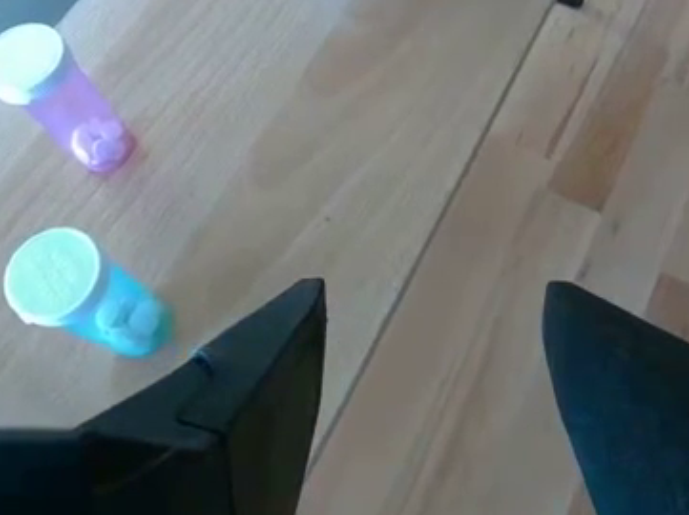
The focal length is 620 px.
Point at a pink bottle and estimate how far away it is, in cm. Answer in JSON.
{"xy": [35, 75], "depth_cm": 19.2}
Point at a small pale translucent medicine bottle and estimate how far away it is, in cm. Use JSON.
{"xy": [69, 292], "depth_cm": 16.3}
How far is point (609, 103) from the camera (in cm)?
42.2
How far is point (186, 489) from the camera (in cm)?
4.7
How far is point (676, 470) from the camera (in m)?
0.07
